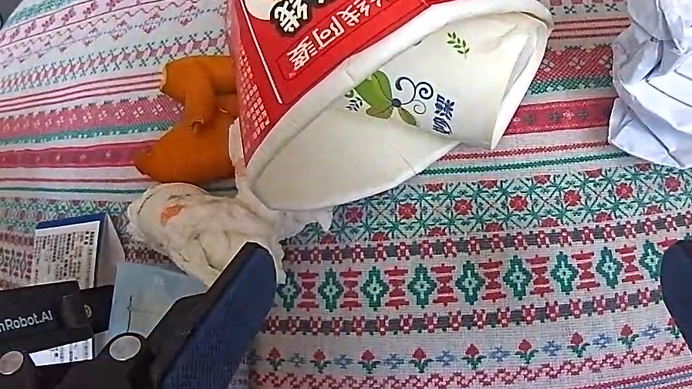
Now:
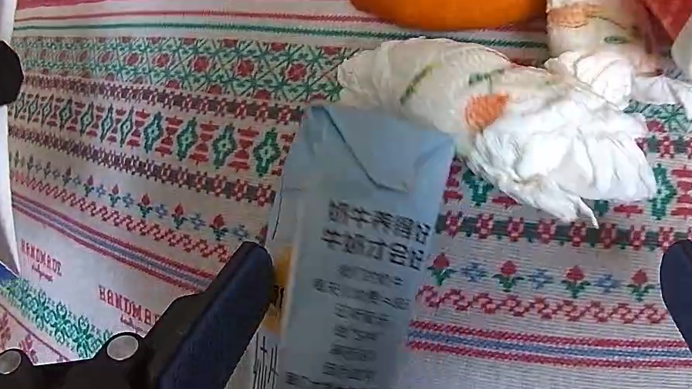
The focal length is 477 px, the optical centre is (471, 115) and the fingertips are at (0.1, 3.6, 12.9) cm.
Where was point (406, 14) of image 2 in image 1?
[168, 175]
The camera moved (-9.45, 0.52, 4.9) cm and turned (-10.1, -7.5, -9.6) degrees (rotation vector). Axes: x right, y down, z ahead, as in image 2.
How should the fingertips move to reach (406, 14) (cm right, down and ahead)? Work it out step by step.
Same point in image 1: (168, 175)
Lens distortion: too large to triangulate
Depth by eye ≈ 15.0 cm
Right of the camera = (x - centre x) * depth / focal length = (406 - 471) * 15.0 / 477 = -2.0 cm
Down from the camera = (y - centre y) * depth / focal length = (14 - 115) * 15.0 / 477 = -3.2 cm
Offset = (right, down, depth) - fingertips = (-2.0, -3.2, 15.0) - (0.1, 3.6, 12.9) = (-2.1, -6.8, 2.1) cm
Between the fingers? no
